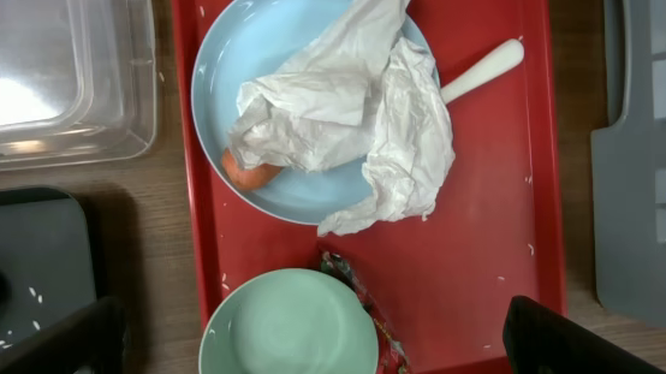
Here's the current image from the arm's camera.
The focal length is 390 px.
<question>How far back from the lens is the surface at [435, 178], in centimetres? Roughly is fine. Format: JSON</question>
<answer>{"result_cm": 28}</answer>
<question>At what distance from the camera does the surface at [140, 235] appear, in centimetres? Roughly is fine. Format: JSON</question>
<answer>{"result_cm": 28}</answer>
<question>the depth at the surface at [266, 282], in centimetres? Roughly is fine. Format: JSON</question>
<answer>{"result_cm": 28}</answer>
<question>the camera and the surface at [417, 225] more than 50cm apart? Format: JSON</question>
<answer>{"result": false}</answer>
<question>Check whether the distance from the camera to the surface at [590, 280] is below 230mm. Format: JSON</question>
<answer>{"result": false}</answer>
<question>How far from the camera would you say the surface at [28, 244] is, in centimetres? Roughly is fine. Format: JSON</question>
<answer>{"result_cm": 26}</answer>
